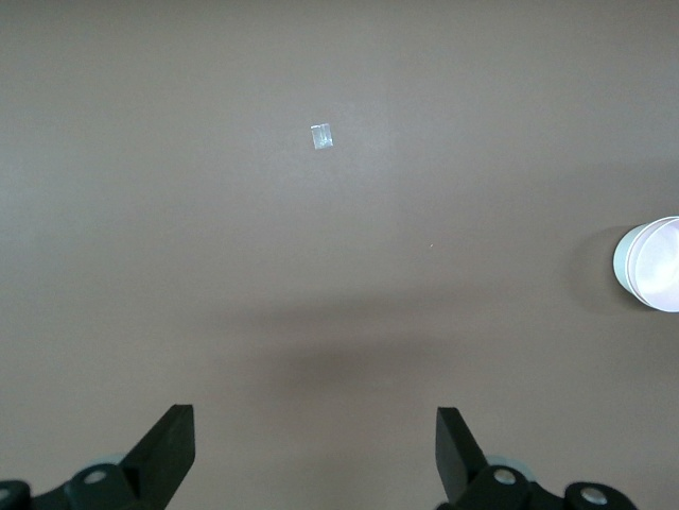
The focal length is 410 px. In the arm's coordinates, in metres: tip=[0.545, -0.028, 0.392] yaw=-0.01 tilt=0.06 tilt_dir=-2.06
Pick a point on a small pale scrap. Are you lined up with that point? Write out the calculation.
Small pale scrap: pixel (321, 133)
Spot straight below the gripper: (344, 263)
Offset right in the image ≈ -0.026 m
Offset up in the image ≈ 0.171 m
Image right, in the arm's axes = (cos(yaw), sin(yaw)) = (cos(-0.01), sin(-0.01)) = (1.000, -0.010)
Image up, in the arm's axes = (-sin(yaw), cos(yaw)) = (0.010, 1.000)
Move = offset right × image right + offset up × image up = -0.026 × (1.000, -0.010) + 0.171 × (0.010, 1.000) = (-0.024, 0.171) m
Goal = tip + move = (0.545, -0.028) + (-0.024, 0.171) = (0.521, 0.143) m
Distance to move = √((-0.024)² + 0.171²) = 0.173 m
Lined up (within 0.02 m)? 0.173 ≥ 0.02, so no
